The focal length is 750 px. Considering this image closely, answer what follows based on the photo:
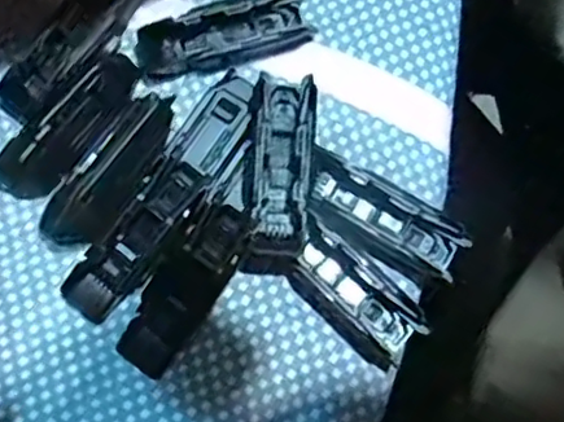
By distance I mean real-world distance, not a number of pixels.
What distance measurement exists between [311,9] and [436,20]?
50 mm

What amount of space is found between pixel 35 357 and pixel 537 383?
0.182m

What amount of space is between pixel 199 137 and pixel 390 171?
0.243 feet

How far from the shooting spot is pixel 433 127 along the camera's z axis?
297 millimetres

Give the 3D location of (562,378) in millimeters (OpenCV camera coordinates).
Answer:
(99, 59, 280)

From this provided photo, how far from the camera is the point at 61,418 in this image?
26.0cm

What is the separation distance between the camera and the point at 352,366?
27.1cm

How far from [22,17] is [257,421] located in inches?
7.09

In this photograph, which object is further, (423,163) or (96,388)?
(423,163)

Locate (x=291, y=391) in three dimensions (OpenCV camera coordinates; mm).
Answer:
(3, 63, 267)

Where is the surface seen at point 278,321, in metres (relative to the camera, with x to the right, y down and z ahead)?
(-0.002, 0.040, 0.272)

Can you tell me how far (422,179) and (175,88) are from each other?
0.101 m

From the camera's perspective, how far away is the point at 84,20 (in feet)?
0.960

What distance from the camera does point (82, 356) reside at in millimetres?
264

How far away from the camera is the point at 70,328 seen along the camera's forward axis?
0.265m

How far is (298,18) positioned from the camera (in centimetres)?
29.7

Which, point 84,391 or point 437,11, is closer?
point 84,391

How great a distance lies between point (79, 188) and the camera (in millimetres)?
266

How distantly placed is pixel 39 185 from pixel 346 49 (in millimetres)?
131

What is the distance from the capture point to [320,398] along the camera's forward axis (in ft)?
0.878
